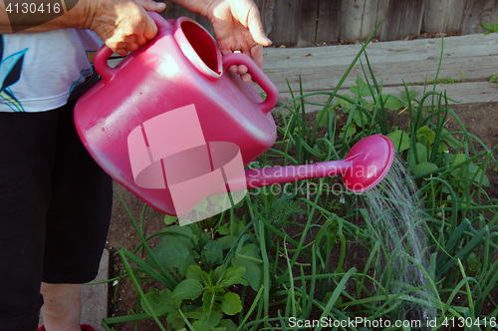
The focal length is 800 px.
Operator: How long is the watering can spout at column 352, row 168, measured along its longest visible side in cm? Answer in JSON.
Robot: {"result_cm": 27}
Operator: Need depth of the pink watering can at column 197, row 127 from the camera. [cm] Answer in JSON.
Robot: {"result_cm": 115}
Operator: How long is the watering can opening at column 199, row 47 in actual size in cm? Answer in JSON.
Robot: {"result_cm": 11}
